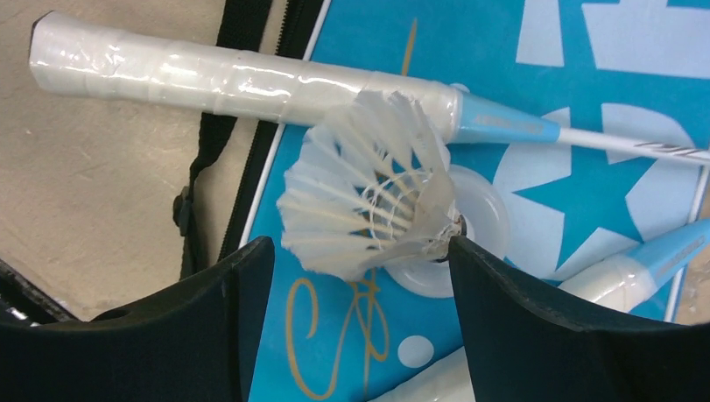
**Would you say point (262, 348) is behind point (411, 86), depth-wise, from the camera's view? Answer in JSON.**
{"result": true}

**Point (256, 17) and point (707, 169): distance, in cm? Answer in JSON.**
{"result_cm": 22.8}

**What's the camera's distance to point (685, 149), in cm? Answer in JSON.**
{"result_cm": 16.9}

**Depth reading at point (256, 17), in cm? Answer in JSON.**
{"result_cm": 17.2}

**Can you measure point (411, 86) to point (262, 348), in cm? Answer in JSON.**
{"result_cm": 14.4}

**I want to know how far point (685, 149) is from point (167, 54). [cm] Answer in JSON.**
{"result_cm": 22.6}

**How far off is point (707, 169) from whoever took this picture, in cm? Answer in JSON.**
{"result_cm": 18.0}

